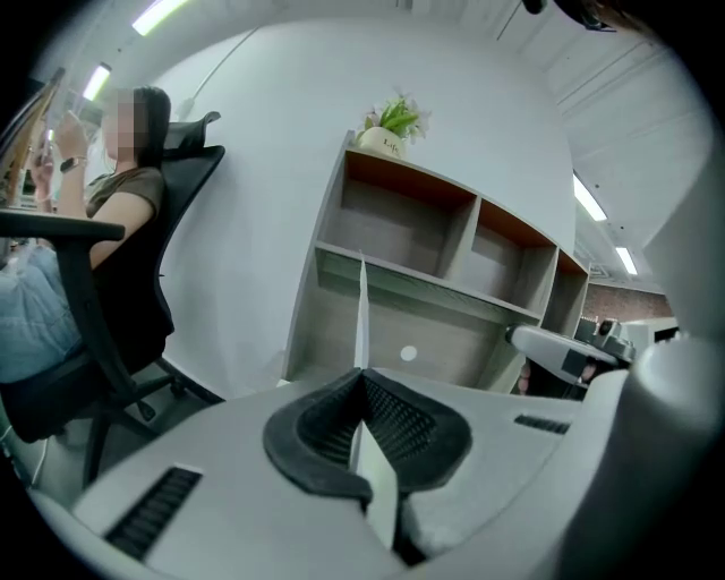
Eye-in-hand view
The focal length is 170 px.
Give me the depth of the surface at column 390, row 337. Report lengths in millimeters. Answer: Estimated at 474 millimeters.
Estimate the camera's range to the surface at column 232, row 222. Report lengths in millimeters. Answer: The camera is 438 millimeters from the surface at column 232, row 222.
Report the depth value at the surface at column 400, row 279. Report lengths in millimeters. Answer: About 442 millimeters from the camera.
